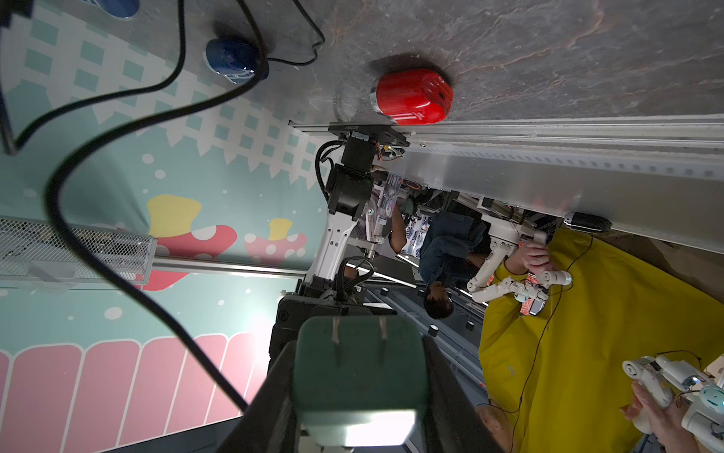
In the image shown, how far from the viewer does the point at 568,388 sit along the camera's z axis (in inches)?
28.33

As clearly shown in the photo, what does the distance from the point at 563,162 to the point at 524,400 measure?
82.4cm

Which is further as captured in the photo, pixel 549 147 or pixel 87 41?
pixel 87 41

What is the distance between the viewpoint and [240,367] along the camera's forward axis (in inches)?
33.28

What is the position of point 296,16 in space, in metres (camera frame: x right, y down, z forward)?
(-0.048, -0.155, 0.207)

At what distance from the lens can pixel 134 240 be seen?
481 mm

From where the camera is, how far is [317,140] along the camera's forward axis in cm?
79.6

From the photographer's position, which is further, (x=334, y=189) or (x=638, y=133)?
(x=334, y=189)

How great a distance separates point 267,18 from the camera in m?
0.225

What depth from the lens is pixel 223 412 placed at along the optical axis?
852 mm

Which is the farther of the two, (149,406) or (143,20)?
(149,406)

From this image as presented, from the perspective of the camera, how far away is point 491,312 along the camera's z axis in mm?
953

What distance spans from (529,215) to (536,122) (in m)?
0.855

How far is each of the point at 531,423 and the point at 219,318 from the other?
3.247ft

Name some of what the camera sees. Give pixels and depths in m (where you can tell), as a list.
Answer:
- adapter [358, 360]: 0.078 m
- cable [55, 203]

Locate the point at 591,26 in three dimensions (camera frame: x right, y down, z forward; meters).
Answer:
(0.121, -0.092, 0.130)

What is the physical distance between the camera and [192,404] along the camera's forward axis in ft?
2.570

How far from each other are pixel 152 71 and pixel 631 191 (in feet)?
2.832
